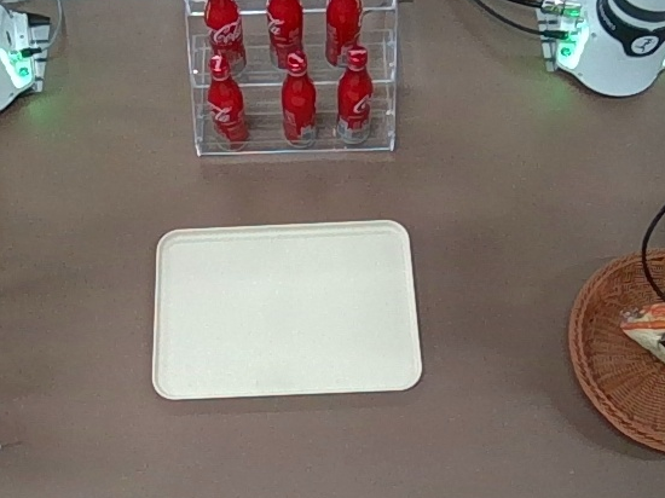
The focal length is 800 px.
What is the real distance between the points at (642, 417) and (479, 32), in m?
0.680
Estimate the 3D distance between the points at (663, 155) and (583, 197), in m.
0.147
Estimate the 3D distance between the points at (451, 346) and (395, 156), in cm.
31.8
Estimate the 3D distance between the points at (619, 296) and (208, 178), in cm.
62.9
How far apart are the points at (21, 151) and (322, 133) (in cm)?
48.4
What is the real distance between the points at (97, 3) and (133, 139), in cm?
29.6
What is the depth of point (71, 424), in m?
1.094
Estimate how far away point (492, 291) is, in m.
1.144
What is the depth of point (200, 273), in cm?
117.7
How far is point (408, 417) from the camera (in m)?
1.079
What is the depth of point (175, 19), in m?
1.364
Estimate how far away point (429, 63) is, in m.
1.304
